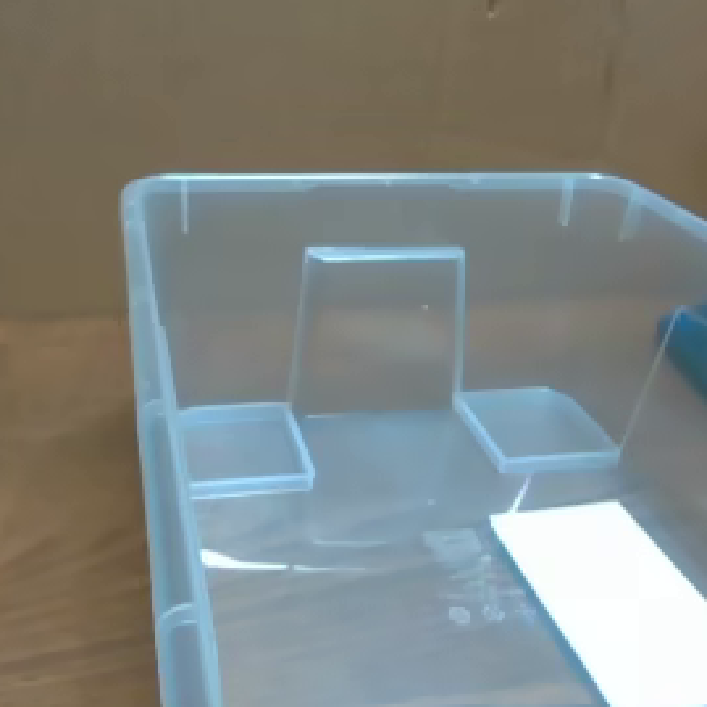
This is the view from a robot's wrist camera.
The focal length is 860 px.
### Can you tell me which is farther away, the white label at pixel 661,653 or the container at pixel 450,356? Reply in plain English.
The container, I'd say.

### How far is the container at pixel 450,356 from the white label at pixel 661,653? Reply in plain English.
Estimated: 20.3 centimeters.

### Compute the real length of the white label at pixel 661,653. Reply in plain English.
11.7 centimeters end to end.

